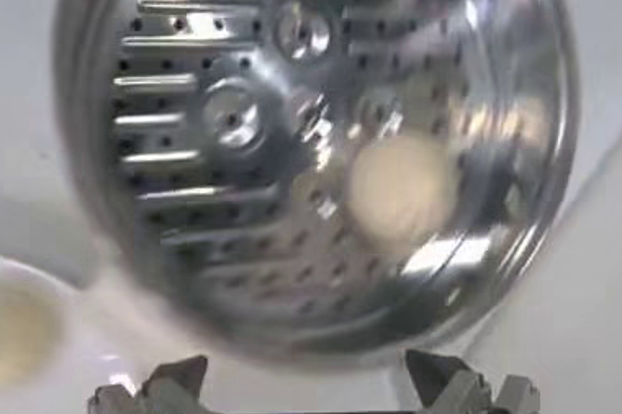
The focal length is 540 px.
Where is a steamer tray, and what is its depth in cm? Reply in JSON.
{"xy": [308, 136], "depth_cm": 35.0}
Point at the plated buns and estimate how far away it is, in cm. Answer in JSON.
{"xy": [2, 334], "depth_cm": 43.6}
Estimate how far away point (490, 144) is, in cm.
37.4
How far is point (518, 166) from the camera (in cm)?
35.1
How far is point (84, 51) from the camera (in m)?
0.298
